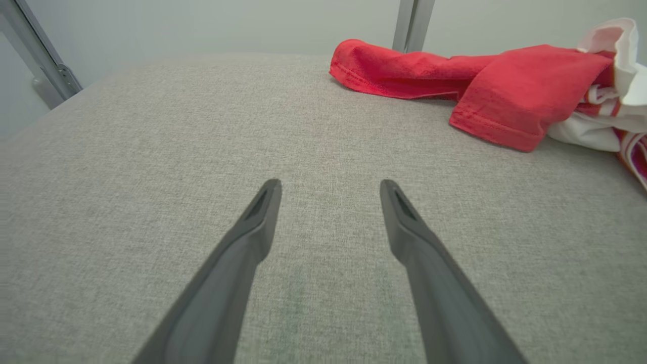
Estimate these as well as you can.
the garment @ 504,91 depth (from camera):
0.192 metres
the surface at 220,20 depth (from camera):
0.608 metres
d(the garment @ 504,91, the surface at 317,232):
0.184 metres
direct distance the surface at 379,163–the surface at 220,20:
0.634 metres
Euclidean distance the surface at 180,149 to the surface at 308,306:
0.167 metres
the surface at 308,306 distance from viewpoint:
0.132 metres
